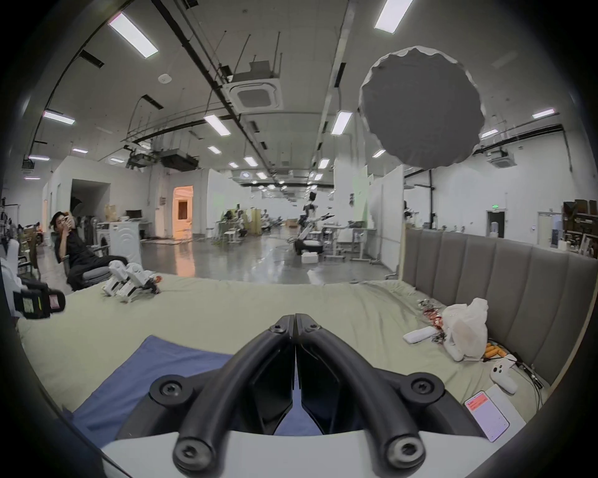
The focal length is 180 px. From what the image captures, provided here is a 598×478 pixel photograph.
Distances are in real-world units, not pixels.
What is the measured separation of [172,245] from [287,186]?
501.6 centimetres

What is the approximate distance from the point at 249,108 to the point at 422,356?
433.5cm

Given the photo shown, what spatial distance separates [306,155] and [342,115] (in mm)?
4288

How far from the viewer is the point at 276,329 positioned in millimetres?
83

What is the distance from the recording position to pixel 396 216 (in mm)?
2590

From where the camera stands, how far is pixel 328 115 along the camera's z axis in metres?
5.304

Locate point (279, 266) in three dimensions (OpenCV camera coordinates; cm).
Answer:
(-36.8, 51.2, 330.6)

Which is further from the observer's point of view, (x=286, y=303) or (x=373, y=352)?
(x=286, y=303)

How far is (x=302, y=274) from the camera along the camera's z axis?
2873 mm

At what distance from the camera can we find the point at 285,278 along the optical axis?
2658mm

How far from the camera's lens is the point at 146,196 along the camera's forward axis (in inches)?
214.85

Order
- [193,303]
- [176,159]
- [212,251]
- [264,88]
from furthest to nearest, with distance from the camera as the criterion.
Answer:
[176,159] > [212,251] > [264,88] > [193,303]

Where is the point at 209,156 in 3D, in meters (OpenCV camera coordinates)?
(-3.967, -3.672, 6.625)

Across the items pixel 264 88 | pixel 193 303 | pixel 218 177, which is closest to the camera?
pixel 193 303

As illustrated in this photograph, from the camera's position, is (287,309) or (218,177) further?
(218,177)

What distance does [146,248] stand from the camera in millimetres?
4279

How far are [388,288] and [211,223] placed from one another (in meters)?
6.946

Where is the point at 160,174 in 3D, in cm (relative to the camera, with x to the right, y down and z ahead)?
(-591.3, -276.9, 567.8)

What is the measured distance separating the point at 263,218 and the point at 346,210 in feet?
10.910

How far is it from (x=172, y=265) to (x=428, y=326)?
3975mm

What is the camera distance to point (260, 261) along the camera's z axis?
3.676 meters

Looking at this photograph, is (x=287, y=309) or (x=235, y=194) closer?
(x=287, y=309)

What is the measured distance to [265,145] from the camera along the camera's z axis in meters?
7.364
